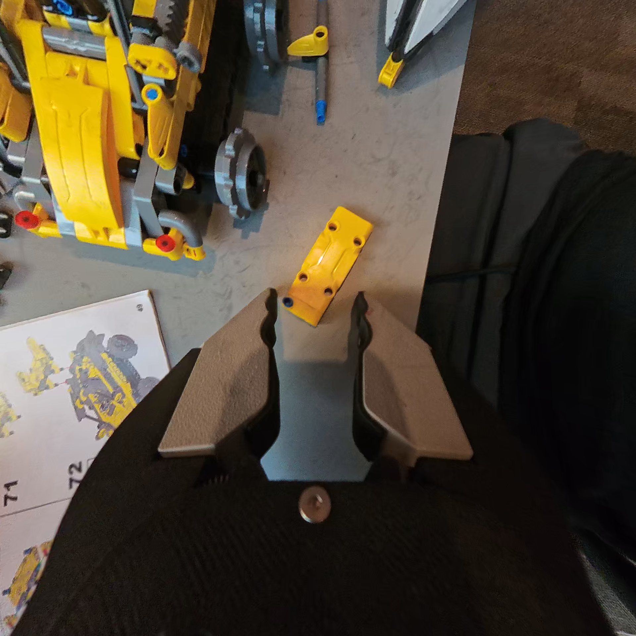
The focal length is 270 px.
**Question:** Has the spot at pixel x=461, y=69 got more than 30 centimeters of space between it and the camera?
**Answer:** no

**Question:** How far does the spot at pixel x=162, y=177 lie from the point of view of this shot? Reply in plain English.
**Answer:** As far as I can tell, the spot at pixel x=162, y=177 is 11.6 centimeters from the camera.

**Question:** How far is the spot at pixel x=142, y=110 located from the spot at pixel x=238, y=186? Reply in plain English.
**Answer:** The spot at pixel x=142, y=110 and the spot at pixel x=238, y=186 are 4.4 centimeters apart.

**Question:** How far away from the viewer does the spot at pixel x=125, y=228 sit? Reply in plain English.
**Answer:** From the viewpoint of this photo, the spot at pixel x=125, y=228 is 12.4 centimeters away.

